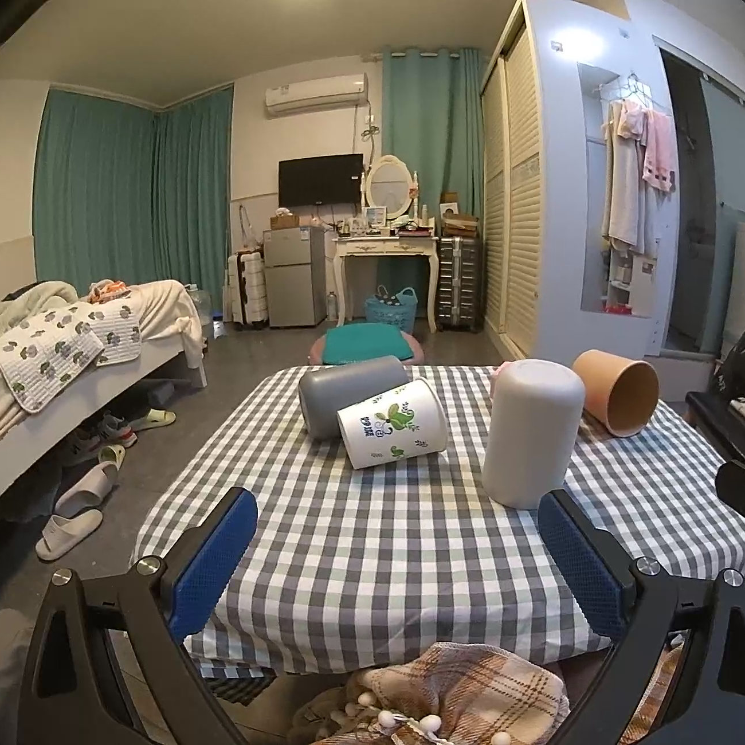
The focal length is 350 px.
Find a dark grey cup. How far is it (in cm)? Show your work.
Position in the image: (346, 399)
Edge pixels: (304, 418), (380, 358)
Size in the image = √((380 - 304)² + (418 - 358)²) = 97 px
Physical size ≈ 9.6 cm
Depth = focal length × physical size / size in the image = 350 × 9.6 / 97 = 34.6 cm
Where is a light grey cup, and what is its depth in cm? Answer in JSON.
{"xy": [533, 433], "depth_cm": 22.7}
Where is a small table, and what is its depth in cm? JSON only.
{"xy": [410, 551], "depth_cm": 21.6}
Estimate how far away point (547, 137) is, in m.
1.037
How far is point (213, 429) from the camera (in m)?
1.322
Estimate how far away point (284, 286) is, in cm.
256.1
